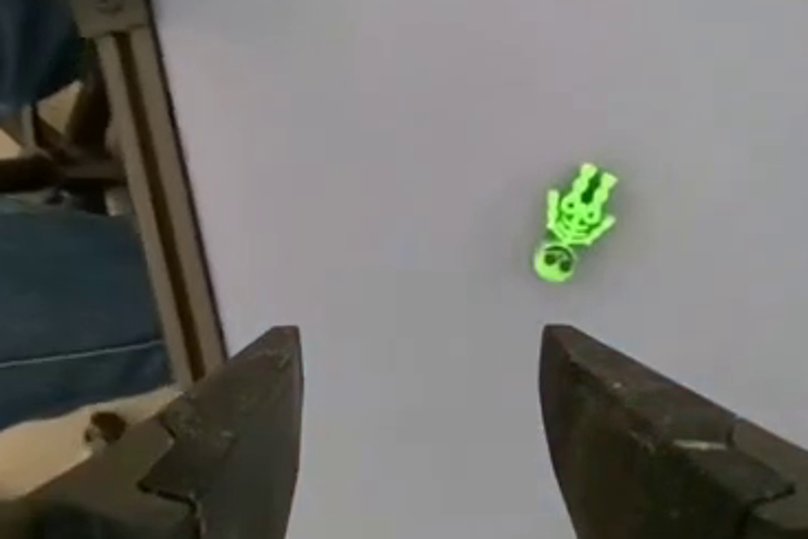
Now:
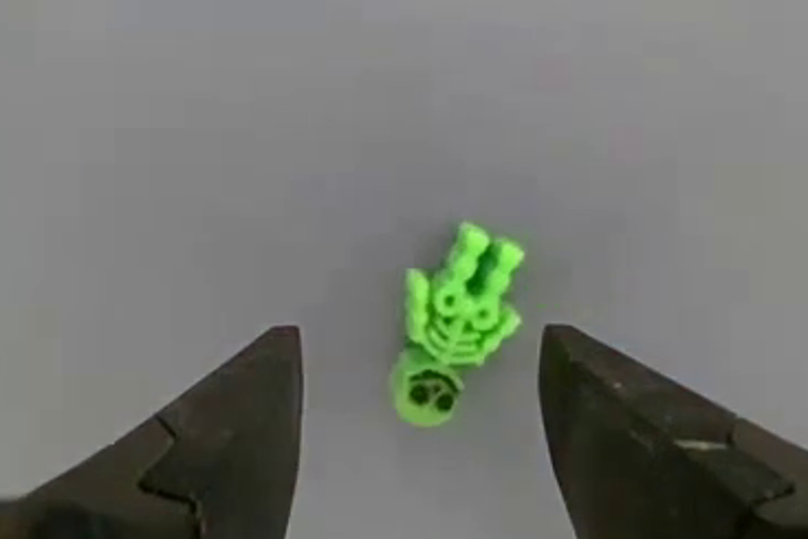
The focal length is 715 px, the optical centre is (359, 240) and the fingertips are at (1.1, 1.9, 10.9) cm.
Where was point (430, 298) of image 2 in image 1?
[559, 203]
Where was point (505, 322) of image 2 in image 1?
[604, 220]
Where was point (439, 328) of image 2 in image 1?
[563, 221]
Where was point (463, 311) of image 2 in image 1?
[578, 211]
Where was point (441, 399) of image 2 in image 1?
[563, 263]
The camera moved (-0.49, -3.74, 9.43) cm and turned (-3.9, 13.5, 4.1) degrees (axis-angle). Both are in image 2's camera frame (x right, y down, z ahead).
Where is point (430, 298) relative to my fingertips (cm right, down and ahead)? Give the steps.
Same point in image 1: (559, 203)
Lens distortion: small
Without the rotation = (559, 203) rotated by (3.9, -13.5, -4.1) degrees = (382, 148)
Parallax in y = 148 - 298 = -150 px
Pixels from centre = 148 - 240 = -92 px
Depth = (focal length × move down - pixels from centre × move ahead) / parallax = (715 × (-3.74) - (-92) × 9.43) / (-150) = (-2674.1 - (-867.56)) / (-150) = -1806.54 / (-150) = 12.0 cm
Right of the camera = (x - centre x) × depth / focal length = (430 - 359) × 12.0 / 715 = 1.2 cm
Down from the camera = (y - centre y) × depth / focal length = (298 - 240) × 12.0 / 715 = 1.0 cm
From the fingertips = (right, down, depth) - fingertips = (1.2, 1.0, 12.0) - (1.1, 1.9, 10.9) = (0.1, -0.9, 1.1) cm
Is that point where the fingertips would close? maybe
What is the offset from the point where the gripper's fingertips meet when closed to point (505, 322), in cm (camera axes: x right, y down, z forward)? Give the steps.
Same point in image 1: (604, 220)
Lens distortion: small
Without the rotation = (604, 220) rotated by (3.9, -13.5, -4.1) degrees = (424, 162)
Parallax in y = 162 - 322 = -160 px
Pixels from centre = 162 - 240 = -78 px
Depth = (focal length × move down - pixels from centre × move ahead) / parallax = (715 × (-3.74) - (-78) × 9.43) / (-160) = (-2674.1 - (-735.54)) / (-160) = -1938.56 / (-160) = 12.1 cm
Right of the camera = (x - centre x) × depth / focal length = (505 - 359) × 12.1 / 715 = 2.5 cm
Down from the camera = (y - centre y) × depth / focal length = (322 - 240) × 12.1 / 715 = 1.4 cm
From the fingertips = (right, down, depth) - fingertips = (2.5, 1.4, 12.1) - (1.1, 1.9, 10.9) = (1.4, -0.5, 1.2) cm
Is that point where the fingertips would close? maybe
